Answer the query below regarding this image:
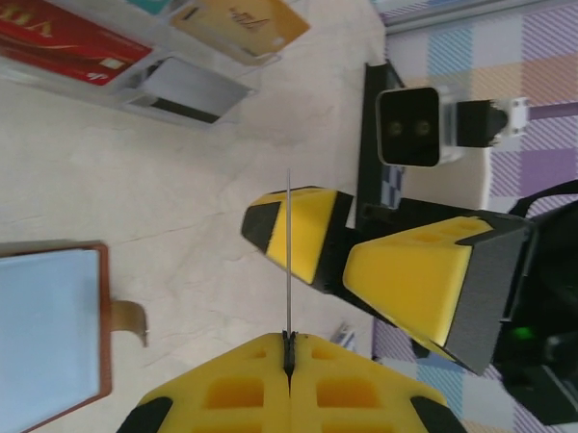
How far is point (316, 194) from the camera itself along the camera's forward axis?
211 mm

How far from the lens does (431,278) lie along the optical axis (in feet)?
0.406

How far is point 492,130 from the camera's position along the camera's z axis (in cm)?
18.5

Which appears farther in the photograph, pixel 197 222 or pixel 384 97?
pixel 197 222

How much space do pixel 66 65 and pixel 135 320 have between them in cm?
16.7

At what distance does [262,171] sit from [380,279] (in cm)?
30.6

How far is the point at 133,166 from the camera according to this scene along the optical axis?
0.276m

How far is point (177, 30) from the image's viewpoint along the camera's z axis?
245 millimetres

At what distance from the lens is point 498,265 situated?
135 mm

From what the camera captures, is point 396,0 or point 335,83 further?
point 396,0

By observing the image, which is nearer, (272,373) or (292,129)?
(272,373)

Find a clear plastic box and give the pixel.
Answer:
(127, 95)

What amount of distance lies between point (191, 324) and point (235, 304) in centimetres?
6.2

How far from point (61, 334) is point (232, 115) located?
238mm

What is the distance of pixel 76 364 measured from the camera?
0.231 meters

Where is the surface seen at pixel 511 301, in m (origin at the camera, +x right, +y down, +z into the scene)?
(0.092, 0.035, 0.156)

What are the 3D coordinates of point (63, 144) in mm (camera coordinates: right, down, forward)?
(-140, -45, 232)

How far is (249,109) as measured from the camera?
394 millimetres
